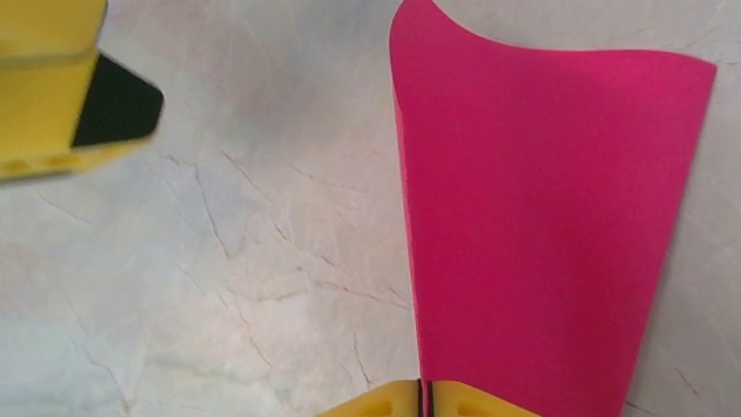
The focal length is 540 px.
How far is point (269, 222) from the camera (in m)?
0.201
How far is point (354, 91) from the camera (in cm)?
20.6
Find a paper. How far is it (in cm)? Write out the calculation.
Location: (545, 158)
Endpoints: (403, 183), (664, 254)
Apparent size = √((664 - 403)² + (254 - 183)²) = 270 px
True size ≈ 7.6 cm
Depth = focal length × true size / apparent size = 540 × 7.6 / 270 = 15.2 cm
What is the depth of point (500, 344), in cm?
13.2
